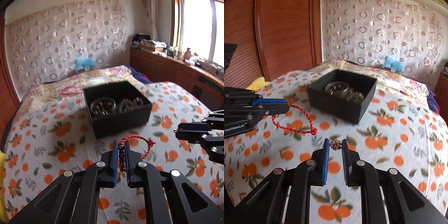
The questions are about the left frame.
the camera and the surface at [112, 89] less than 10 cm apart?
No.
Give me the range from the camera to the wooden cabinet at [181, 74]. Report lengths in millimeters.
The depth is 1103 mm.
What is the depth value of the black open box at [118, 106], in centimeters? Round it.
It's 27 cm away.
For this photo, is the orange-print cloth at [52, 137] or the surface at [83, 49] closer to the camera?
The orange-print cloth at [52, 137], I think.
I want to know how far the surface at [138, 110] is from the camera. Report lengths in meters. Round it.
Close to 0.20 m.
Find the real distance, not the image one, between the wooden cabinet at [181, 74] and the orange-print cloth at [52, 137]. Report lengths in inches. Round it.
58 in or so.
